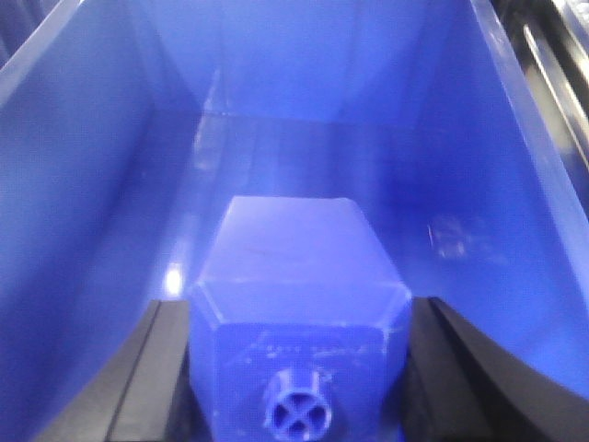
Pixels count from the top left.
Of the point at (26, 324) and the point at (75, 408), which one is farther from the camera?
the point at (26, 324)
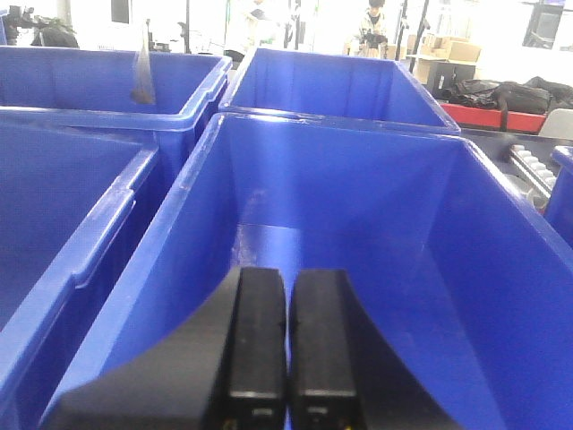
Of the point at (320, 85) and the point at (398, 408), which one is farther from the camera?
the point at (320, 85)
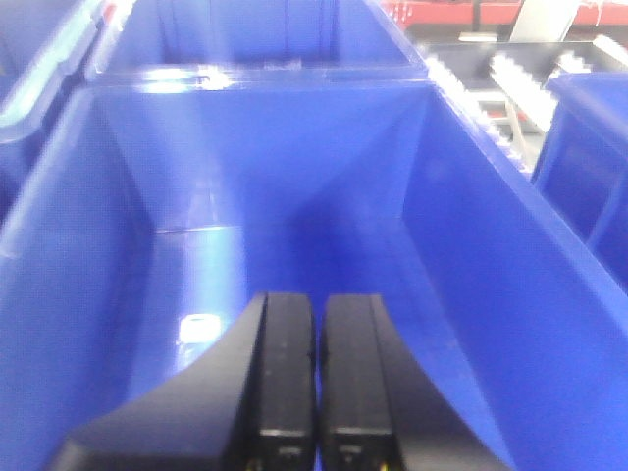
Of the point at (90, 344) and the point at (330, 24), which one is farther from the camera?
the point at (330, 24)
